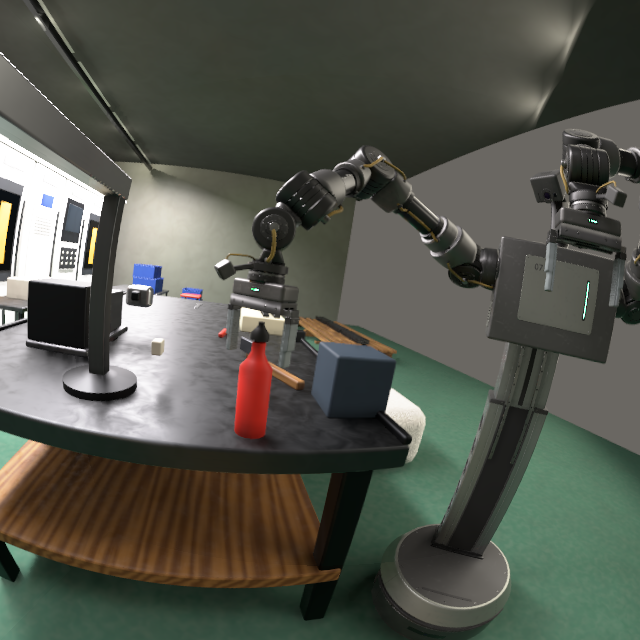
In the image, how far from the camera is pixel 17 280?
1.789 m

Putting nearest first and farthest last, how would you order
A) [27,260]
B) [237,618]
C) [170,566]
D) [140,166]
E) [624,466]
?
[170,566], [237,618], [624,466], [27,260], [140,166]

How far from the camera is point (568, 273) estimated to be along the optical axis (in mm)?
603

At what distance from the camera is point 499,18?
1.575 m

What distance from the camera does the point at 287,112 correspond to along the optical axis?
4464mm

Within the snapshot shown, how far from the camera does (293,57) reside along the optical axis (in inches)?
115.87

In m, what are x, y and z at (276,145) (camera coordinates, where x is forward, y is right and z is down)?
(5.950, -0.933, -3.742)

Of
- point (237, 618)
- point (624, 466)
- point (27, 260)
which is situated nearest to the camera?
point (237, 618)

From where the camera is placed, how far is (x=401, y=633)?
2.194 feet

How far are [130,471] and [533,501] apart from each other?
7.734ft

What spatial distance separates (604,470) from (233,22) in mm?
5939

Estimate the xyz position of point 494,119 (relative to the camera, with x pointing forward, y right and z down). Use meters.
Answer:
(3.365, 2.514, -2.889)

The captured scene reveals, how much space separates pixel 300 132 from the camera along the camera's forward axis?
520.8 centimetres

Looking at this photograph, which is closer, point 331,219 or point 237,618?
point 237,618

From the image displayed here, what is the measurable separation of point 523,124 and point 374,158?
14.899 ft

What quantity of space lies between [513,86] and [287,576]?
4670 mm

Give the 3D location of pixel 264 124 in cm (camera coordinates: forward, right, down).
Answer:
(498.4, -103.4, -364.4)

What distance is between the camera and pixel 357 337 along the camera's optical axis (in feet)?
17.815

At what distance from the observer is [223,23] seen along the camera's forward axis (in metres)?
2.263

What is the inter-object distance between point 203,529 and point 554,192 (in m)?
1.413

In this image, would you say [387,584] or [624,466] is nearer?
[387,584]

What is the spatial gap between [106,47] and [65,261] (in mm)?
3783

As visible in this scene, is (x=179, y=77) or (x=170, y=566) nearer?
(x=170, y=566)
